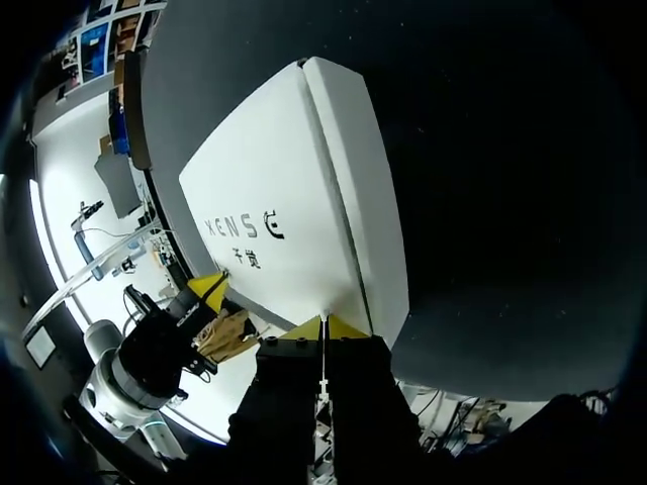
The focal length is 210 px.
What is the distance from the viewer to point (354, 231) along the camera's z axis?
76 mm

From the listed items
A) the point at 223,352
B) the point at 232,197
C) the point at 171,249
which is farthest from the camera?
the point at 223,352

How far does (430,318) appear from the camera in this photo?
0.116 meters

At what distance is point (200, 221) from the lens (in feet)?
0.577

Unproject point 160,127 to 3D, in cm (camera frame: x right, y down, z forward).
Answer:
(-34.8, -24.3, 29.6)

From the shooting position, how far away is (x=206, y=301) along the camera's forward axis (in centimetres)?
18.4

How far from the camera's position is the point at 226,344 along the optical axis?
2.006m

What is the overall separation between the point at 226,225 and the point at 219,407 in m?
2.983

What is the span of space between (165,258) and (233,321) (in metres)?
1.111

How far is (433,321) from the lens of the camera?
0.115 metres

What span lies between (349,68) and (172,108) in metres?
0.320

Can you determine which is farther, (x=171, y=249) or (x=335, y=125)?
(x=171, y=249)

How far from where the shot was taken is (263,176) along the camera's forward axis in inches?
3.39

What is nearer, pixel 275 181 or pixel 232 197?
pixel 275 181

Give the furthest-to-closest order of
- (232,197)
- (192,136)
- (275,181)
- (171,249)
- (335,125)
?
(171,249)
(192,136)
(232,197)
(275,181)
(335,125)

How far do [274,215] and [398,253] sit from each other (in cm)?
6.2

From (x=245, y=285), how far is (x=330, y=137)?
0.144m

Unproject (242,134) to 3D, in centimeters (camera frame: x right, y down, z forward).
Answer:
(-3.8, -4.9, 8.2)

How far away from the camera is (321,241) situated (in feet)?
0.275

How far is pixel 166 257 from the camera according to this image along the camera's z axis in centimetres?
127.9

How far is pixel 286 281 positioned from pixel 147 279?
11.712 feet

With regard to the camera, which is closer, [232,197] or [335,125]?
[335,125]

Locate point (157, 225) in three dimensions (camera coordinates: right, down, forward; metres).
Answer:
(-0.994, -0.102, 0.966)
